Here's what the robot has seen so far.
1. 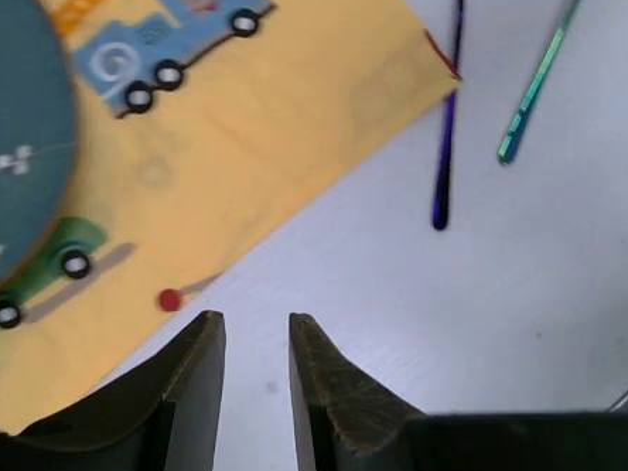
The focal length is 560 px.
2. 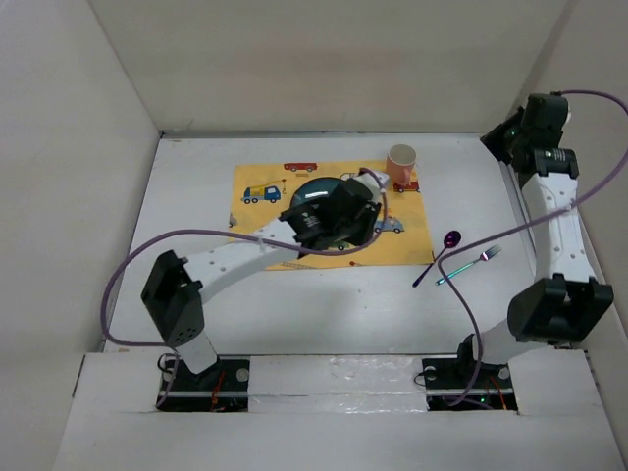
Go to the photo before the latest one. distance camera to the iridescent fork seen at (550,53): 38 cm
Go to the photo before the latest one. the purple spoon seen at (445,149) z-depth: 36 cm
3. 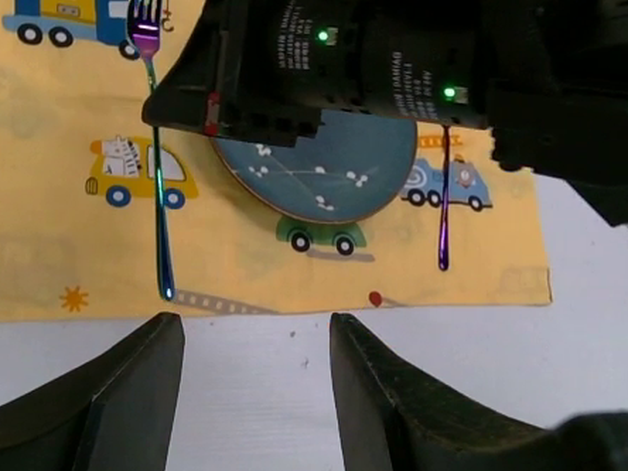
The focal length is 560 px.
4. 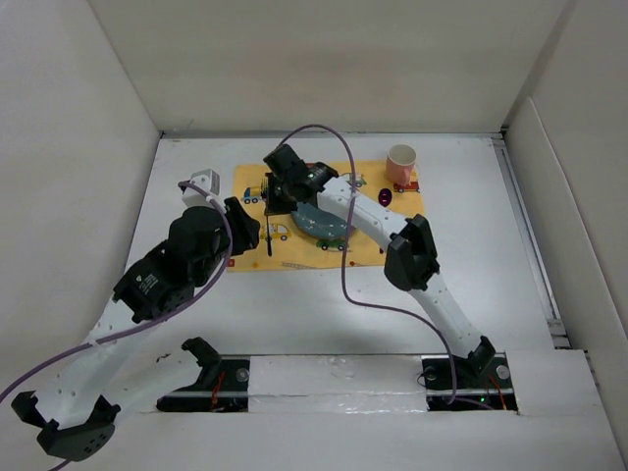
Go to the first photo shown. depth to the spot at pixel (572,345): 38 cm
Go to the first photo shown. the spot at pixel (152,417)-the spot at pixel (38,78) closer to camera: the spot at pixel (152,417)
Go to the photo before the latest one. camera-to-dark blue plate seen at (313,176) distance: 50 cm
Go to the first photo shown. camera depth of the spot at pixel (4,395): 28 cm
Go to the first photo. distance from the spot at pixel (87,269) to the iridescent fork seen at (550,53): 32 cm
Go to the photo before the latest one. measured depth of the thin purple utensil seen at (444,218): 56 cm
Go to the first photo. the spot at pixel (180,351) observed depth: 11 cm
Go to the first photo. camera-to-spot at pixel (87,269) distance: 30 cm
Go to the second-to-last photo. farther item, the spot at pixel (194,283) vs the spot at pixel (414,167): the spot at pixel (414,167)
